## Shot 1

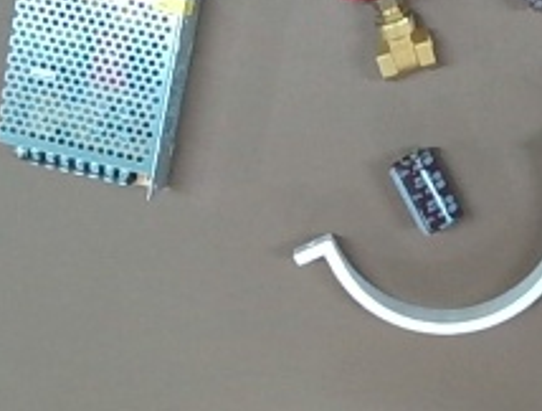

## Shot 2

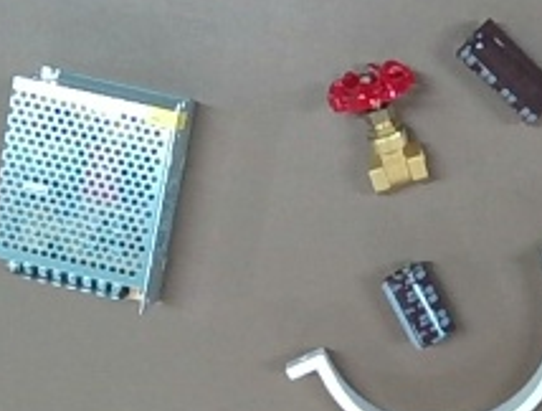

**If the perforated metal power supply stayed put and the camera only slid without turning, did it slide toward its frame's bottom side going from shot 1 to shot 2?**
no

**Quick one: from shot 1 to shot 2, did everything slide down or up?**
down

